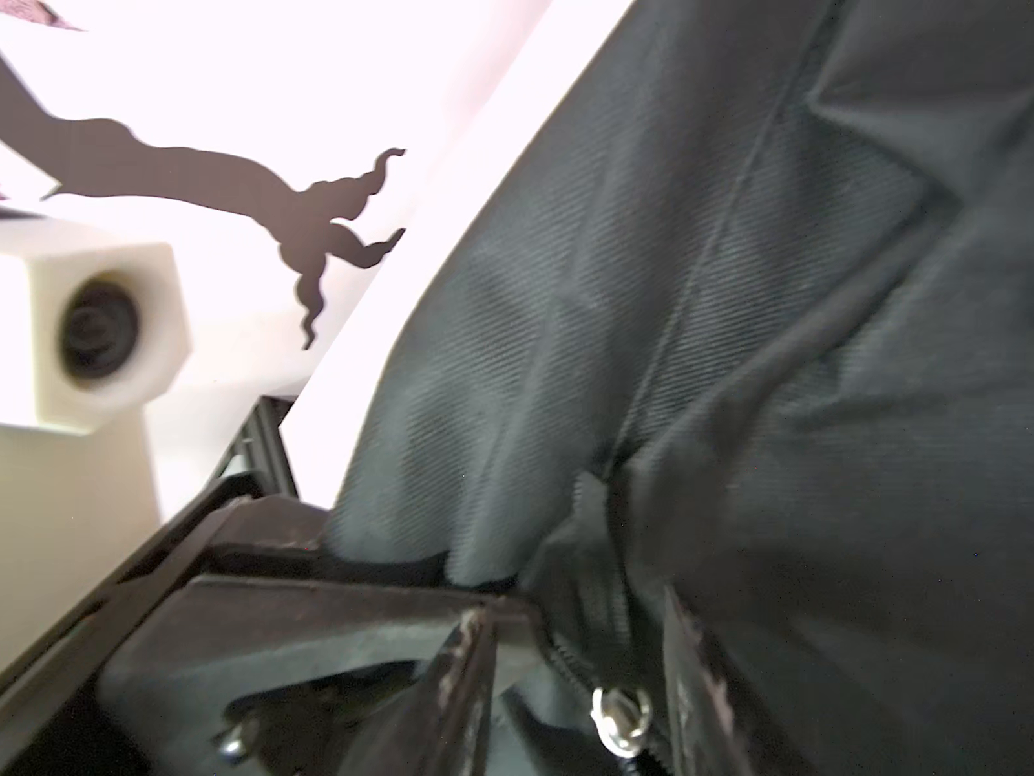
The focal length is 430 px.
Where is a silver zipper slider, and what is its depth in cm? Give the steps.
Location: (620, 712)
Edge pixels: (594, 722), (650, 724)
Size in the image = √((650 − 594)² + (724 − 722)²) = 56 px
Real size ≈ 1.3 cm
Depth = focal length × real size / size in the image = 430 × 1.3 / 56 = 10.0 cm
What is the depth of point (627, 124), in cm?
8.5
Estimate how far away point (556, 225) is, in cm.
8.9
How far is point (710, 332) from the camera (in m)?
0.093
